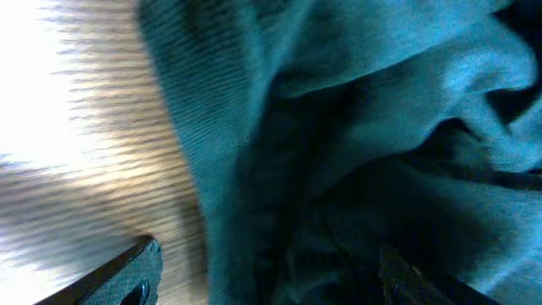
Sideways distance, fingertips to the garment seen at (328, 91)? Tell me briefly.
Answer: 19 millimetres right to line up with the garment seen at (328, 91).
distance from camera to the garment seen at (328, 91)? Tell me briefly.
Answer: It's 85 millimetres away.
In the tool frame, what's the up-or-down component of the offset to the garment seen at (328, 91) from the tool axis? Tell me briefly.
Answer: Just 52 millimetres up.
